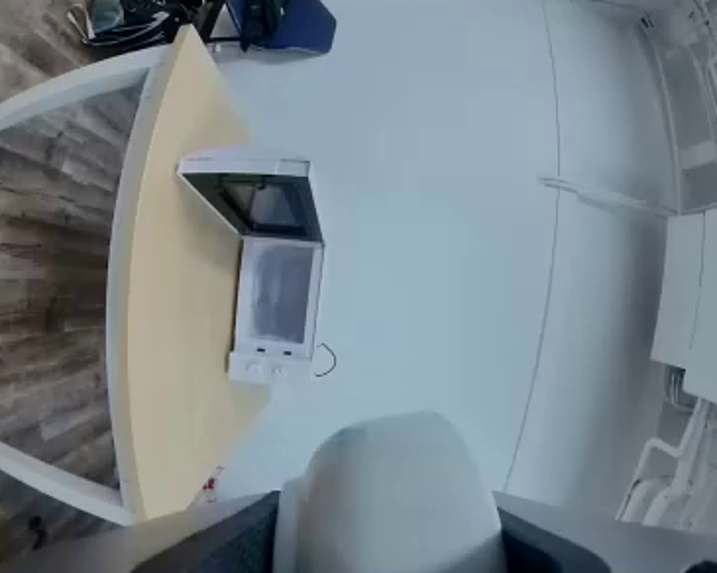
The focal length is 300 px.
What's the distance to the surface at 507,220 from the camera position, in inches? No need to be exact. 54
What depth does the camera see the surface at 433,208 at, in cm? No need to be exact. 135
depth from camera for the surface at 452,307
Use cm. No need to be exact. 134
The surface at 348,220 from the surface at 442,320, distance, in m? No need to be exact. 0.62
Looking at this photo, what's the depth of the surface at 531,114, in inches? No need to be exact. 55
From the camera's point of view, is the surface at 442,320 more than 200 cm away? no
